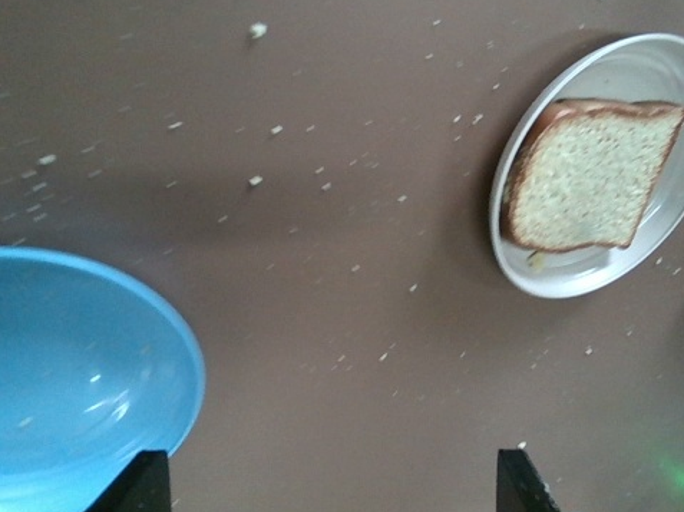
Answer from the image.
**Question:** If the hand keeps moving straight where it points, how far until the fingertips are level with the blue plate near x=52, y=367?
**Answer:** Approx. 14.9 cm.

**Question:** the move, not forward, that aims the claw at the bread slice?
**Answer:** Approximately 16.0 cm to the right and 10.8 cm up.

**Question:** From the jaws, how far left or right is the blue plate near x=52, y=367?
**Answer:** Approximately 17.1 cm to the left.

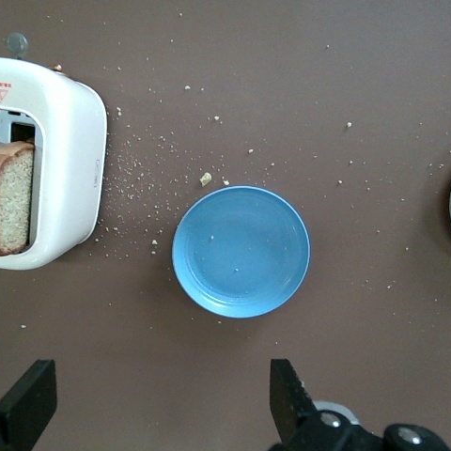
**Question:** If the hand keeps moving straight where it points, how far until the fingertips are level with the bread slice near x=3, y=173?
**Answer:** Approx. 16.7 cm.

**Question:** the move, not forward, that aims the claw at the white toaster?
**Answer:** Approximately 16.9 cm to the left and 17.4 cm up.

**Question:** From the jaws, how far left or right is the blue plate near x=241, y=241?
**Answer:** Approximately 9.1 cm to the right.

